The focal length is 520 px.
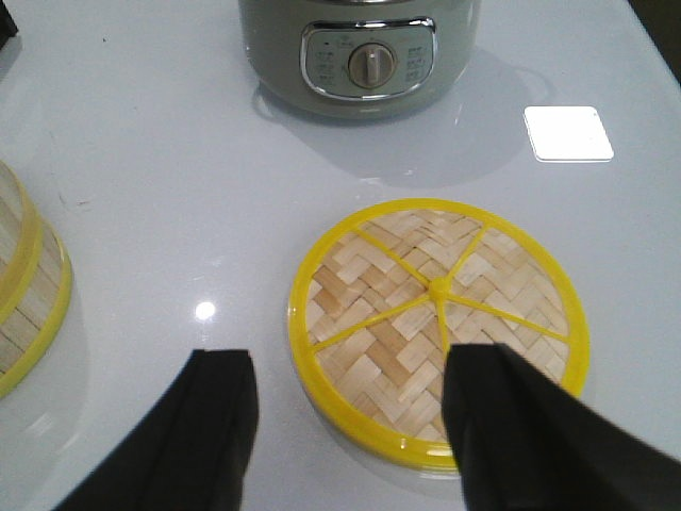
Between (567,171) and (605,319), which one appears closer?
(605,319)

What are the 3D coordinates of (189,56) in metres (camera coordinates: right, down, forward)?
(-0.173, -0.218, 0.618)

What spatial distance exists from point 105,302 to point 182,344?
76 mm

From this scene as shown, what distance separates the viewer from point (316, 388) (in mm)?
356

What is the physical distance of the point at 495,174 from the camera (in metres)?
0.502

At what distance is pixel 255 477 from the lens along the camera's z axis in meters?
0.341

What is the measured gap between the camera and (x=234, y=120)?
55.0 centimetres

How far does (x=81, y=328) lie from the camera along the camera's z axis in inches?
16.01

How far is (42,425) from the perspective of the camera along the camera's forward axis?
36.2 centimetres

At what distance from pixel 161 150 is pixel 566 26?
506mm

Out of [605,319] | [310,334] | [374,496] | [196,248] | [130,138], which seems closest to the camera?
[374,496]

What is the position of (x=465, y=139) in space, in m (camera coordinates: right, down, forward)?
(0.129, -0.104, 0.530)

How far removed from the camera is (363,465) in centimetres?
34.5

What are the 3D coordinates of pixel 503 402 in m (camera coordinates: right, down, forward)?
(0.029, 0.028, 0.091)

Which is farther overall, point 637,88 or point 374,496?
point 637,88

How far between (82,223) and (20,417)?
173mm

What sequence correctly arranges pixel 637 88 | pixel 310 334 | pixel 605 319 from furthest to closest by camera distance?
pixel 637 88
pixel 605 319
pixel 310 334

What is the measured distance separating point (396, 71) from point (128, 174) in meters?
0.270

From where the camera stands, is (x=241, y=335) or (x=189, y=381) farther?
(x=241, y=335)

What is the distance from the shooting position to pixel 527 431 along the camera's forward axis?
85 mm

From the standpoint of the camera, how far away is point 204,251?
17.72 inches

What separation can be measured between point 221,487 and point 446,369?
1.99 inches
